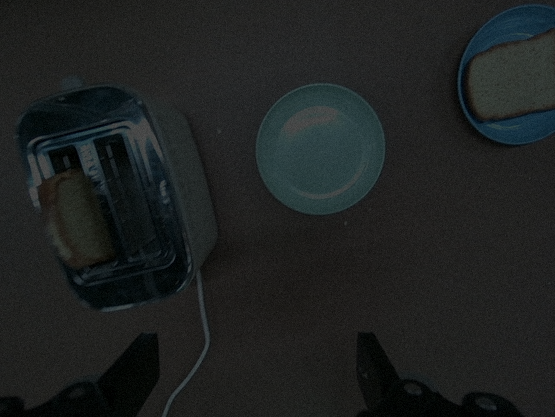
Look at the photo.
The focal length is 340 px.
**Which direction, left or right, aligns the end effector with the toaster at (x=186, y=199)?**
left

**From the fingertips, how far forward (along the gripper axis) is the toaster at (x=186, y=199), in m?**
0.248 m

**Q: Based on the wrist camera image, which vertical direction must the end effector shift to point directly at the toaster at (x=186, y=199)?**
up

